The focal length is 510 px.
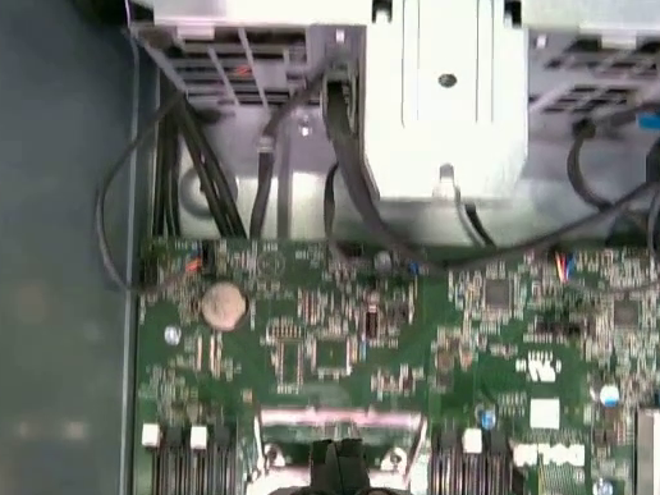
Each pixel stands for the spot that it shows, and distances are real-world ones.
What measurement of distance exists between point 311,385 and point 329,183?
0.094m

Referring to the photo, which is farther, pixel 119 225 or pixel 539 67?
pixel 119 225

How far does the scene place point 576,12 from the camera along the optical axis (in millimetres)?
155

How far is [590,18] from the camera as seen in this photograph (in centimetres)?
15.6

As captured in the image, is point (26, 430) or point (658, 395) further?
point (658, 395)

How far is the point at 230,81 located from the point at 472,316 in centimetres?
14.7

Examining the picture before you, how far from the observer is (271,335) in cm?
23.0

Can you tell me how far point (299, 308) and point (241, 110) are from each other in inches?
3.92

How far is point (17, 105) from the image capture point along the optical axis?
13.9 centimetres

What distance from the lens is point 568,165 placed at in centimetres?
22.6

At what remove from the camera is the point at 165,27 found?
0.156 metres

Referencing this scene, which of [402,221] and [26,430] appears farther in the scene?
[402,221]

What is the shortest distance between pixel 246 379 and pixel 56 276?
98mm

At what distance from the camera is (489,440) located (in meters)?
0.216

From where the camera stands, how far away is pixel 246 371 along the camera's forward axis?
0.229m

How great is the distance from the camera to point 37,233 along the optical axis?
15.0 cm

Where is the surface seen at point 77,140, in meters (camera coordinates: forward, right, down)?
(0.174, -0.089, -0.038)

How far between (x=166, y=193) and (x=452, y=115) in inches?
5.89

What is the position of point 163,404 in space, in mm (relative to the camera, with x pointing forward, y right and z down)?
(227, -76, 72)

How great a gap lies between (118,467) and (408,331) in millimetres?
142

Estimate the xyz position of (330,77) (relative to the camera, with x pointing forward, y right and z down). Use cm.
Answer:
(17.4, 0.0, -5.8)

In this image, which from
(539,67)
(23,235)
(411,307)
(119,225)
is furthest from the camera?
(411,307)

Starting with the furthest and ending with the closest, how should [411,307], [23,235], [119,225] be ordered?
[411,307], [119,225], [23,235]
